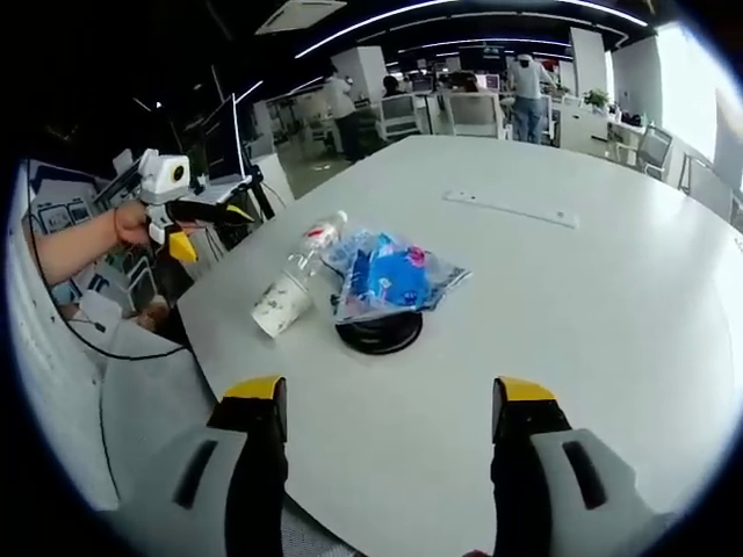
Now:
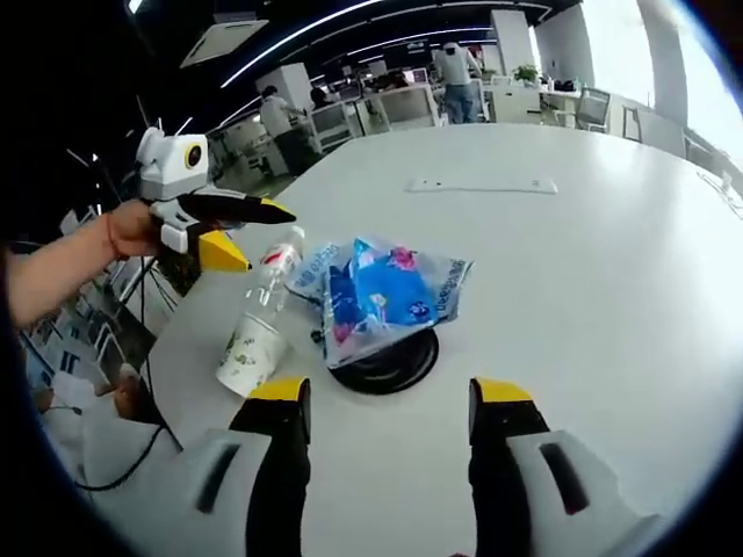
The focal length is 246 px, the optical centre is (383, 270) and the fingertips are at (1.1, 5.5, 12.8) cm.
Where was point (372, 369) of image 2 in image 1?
[367, 334]
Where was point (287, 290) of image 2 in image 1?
[321, 261]
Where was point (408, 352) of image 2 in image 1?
[394, 325]
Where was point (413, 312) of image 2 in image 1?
[405, 297]
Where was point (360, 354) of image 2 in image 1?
[359, 318]
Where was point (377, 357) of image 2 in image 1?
[372, 325]
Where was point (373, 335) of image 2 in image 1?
[370, 306]
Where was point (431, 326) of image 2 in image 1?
[414, 310]
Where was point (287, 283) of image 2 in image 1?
[322, 256]
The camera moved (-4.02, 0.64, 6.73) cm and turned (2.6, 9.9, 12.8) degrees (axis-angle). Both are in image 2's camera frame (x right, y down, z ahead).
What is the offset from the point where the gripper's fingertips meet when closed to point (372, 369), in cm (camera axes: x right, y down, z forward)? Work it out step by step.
In image 1: (367, 334)
Lens distortion: small
Without the rotation = (367, 334) rotated by (-2.6, -9.9, -12.8) degrees = (340, 354)
Parallax in x = 340 - 372 = -32 px
Pixels from centre = 340 - 383 = -43 px
Depth = (focal length * move right - pixels from centre * move ahead) / parallax = (246 * (-4.02) - (-43) * 6.73) / (-32) = (-988.92 - (-289.39)) / (-32) = -699.53 / (-32) = 21.9 cm
Right of the camera: about -1.1 cm
Down from the camera: about 9.4 cm
From the fingertips = (right, down, depth) - fingertips = (-1.1, 9.4, 21.9) - (1.1, 5.5, 12.8) = (-2.2, 3.9, 9.1) cm
Between the fingers? no
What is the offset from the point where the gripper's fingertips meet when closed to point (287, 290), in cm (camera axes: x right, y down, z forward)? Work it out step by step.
In image 1: (321, 261)
Lens distortion: too large to triangulate
Depth: about 29.9 cm
Right of the camera: about -12.5 cm
Down from the camera: about 2.6 cm
From the fingertips = (right, down, depth) - fingertips = (-12.5, 2.6, 29.9) - (1.1, 5.5, 12.8) = (-13.6, -2.9, 17.1) cm
Between the fingers? no
